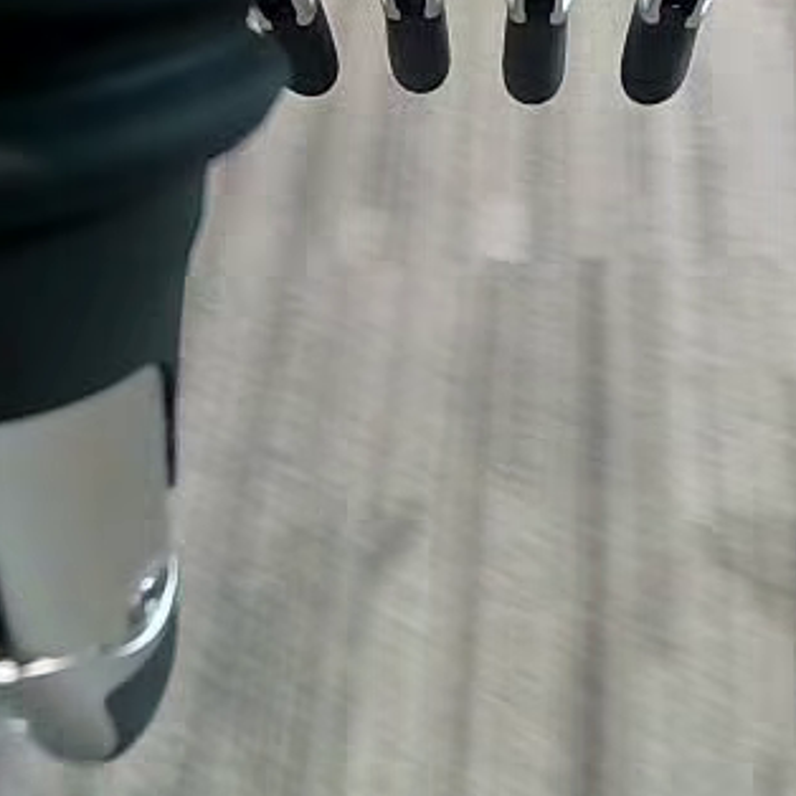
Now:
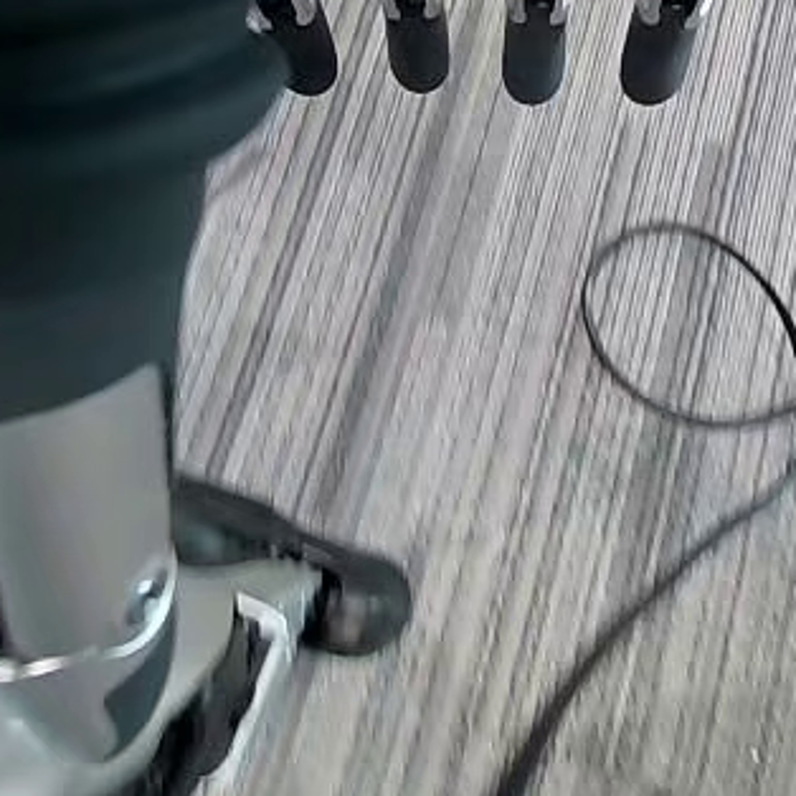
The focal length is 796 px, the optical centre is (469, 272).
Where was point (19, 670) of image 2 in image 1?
on the gripper
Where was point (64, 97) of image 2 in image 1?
on the gripper
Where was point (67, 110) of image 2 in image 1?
on the gripper
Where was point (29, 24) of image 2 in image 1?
on the gripper
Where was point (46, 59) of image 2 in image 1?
on the gripper
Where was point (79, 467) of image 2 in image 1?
on the gripper
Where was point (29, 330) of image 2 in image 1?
on the gripper
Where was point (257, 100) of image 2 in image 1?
on the gripper
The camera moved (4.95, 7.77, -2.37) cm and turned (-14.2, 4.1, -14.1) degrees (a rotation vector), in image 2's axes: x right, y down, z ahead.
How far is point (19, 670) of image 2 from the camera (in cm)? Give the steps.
In image 1: it moves with the camera, so can't triangulate
Depth ≈ 8.2 cm
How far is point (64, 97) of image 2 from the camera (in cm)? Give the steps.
In image 1: it moves with the camera, so can't triangulate
Depth ≈ 5.3 cm
